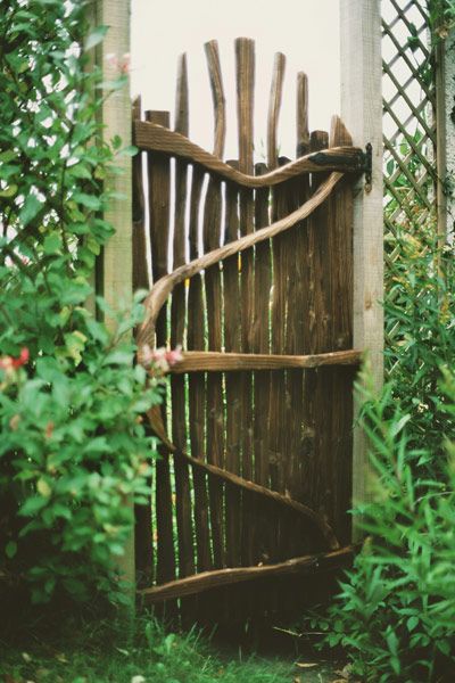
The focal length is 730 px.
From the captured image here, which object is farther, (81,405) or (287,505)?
(287,505)

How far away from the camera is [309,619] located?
3.24 metres

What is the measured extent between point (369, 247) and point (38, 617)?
2.02 m

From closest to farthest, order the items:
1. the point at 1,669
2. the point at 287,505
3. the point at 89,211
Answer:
the point at 1,669 < the point at 89,211 < the point at 287,505

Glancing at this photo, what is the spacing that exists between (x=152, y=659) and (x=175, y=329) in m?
1.18

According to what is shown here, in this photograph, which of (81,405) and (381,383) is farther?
(381,383)

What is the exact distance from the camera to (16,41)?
242 centimetres

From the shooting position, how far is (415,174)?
3.82m

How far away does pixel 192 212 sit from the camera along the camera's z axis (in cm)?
288

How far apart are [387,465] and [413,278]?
797 millimetres

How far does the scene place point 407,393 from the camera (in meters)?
3.17

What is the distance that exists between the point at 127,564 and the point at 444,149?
8.47 feet

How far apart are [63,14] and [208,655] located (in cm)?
236

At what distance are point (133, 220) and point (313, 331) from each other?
0.95 m

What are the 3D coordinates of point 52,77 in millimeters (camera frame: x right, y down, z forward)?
(-564, -851, 2371)

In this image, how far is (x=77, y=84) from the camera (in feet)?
8.05

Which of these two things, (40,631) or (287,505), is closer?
(40,631)

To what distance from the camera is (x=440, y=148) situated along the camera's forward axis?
379cm

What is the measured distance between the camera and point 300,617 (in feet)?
10.6

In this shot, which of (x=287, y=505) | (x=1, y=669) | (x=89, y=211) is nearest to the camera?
(x=1, y=669)

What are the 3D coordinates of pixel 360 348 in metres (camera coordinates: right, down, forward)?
(0.59, 0.03, 3.29)

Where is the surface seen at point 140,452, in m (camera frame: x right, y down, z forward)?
(-0.25, 0.32, 2.13)

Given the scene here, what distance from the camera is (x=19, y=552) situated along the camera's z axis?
241cm
